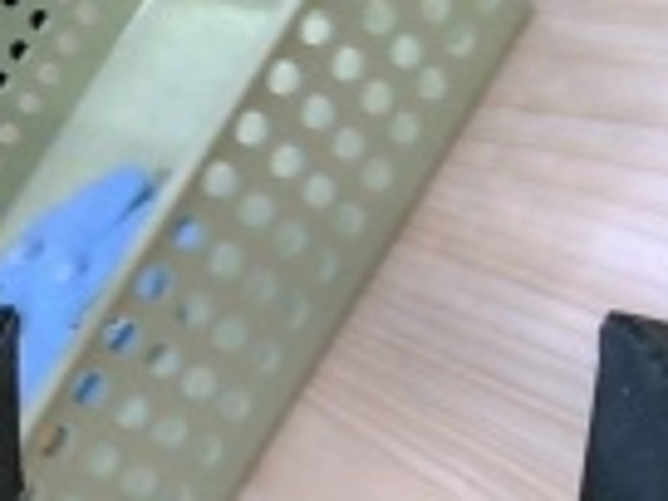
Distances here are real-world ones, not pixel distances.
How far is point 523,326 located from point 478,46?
0.282 ft

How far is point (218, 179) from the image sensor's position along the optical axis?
10.28 inches

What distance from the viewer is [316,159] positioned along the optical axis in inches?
11.07

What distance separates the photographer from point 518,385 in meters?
0.271

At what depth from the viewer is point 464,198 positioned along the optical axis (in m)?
0.310

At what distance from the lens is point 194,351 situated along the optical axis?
0.887ft

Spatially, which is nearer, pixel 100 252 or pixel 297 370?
pixel 297 370

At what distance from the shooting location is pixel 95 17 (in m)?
0.442

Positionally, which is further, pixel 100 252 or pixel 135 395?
pixel 100 252

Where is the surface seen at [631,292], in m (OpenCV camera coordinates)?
(0.070, 0.010, 0.267)

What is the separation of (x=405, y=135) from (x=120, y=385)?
0.108 metres

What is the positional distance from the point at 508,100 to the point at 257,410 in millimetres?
114

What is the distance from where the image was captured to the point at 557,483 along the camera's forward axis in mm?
253

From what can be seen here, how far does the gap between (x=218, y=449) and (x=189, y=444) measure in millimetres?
12

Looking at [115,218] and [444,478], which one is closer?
[444,478]

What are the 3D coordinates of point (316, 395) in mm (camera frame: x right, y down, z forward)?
(-6, 41, 303)

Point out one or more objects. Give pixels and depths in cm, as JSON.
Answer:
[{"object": "basket", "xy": [341, 85], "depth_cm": 27.9}]

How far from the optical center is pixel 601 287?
0.893 feet
